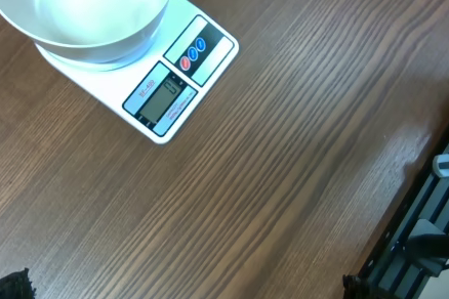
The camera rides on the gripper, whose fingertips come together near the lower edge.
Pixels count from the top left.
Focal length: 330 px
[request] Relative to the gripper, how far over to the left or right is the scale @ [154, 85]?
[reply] I'd say 4.3 cm to the left.
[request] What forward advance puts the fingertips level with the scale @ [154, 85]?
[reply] Estimated 29.3 cm.
